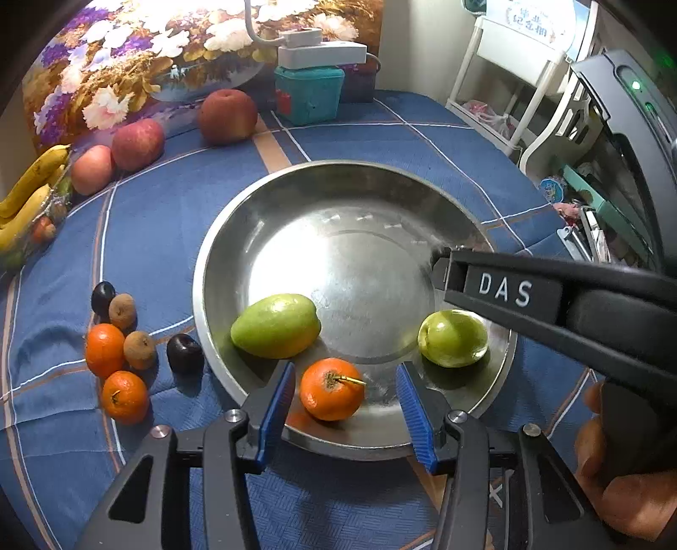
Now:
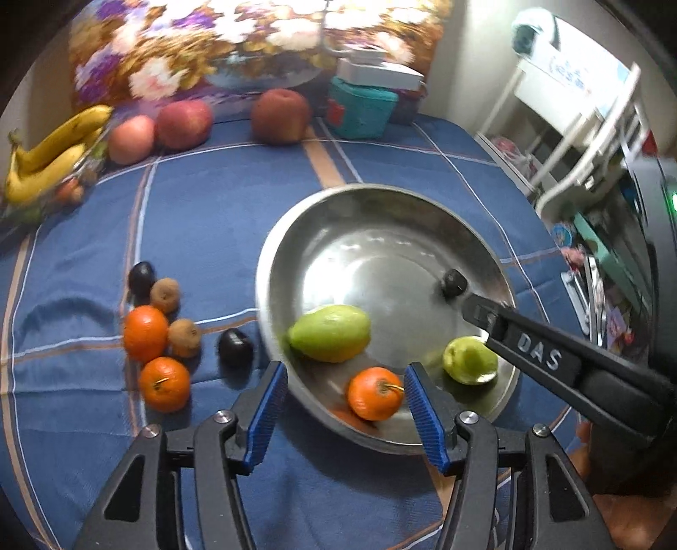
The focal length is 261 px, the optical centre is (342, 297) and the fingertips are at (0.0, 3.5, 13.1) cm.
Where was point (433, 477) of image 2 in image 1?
[421, 479]
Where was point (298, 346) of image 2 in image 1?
[239, 344]
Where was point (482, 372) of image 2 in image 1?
[468, 351]
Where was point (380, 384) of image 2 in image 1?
[327, 377]
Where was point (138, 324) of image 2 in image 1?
[95, 342]
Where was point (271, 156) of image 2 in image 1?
[222, 157]
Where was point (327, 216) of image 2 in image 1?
[270, 203]
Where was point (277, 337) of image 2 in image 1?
[215, 337]
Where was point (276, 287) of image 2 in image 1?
[213, 285]
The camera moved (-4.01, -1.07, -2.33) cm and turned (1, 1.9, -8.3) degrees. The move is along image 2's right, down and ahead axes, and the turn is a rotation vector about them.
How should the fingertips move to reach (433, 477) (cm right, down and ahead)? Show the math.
Match in image 1: (421, 479)
Lens distortion: too large to triangulate
Estimated depth ≈ 15.9 cm
Right of the camera ≈ 7.1 cm
Down from the camera ≈ 14.0 cm
From the fingertips = (right, down, depth) − fingertips = (7.1, 14.0, 15.9) − (0.0, 3.5, 13.1) = (7.1, 10.5, 2.8) cm
Between the fingers? no
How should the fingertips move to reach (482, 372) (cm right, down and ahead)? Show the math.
Match in image 1: (468, 351)
Lens distortion: too large to triangulate
Estimated depth ≈ 17.6 cm
Right of the camera ≈ 10.9 cm
Down from the camera ≈ 5.9 cm
From the fingertips = (right, down, depth) − fingertips = (10.9, 5.9, 17.6) − (0.0, 3.5, 13.1) = (10.9, 2.4, 4.5) cm
Between the fingers? no
